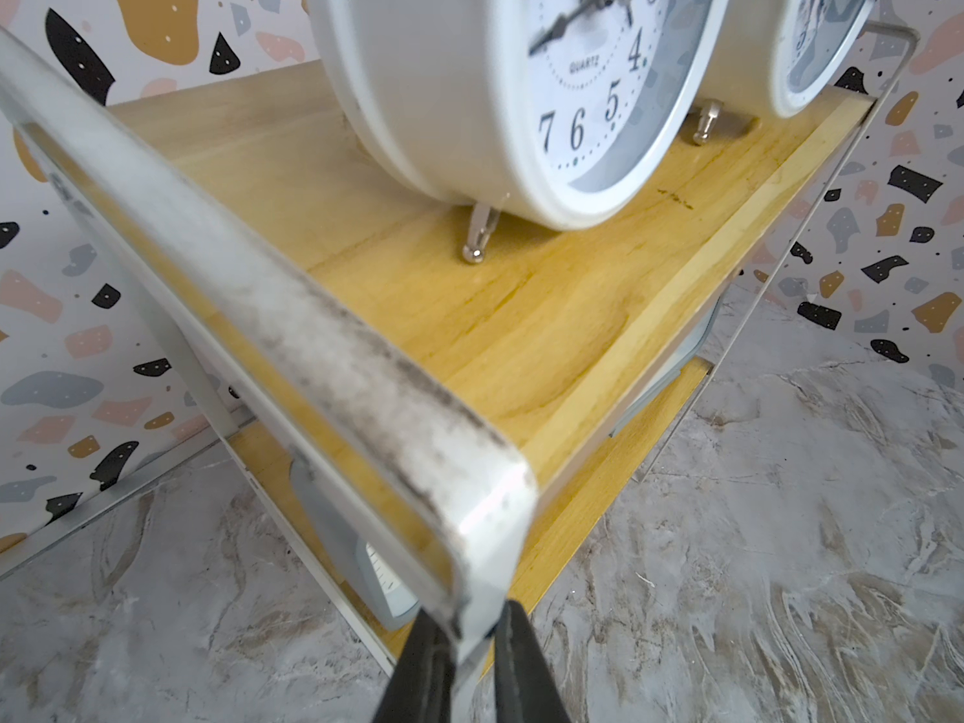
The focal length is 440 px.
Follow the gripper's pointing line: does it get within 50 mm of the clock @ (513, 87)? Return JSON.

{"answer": false}

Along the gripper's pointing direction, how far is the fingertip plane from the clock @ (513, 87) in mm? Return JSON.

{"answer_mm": 17}

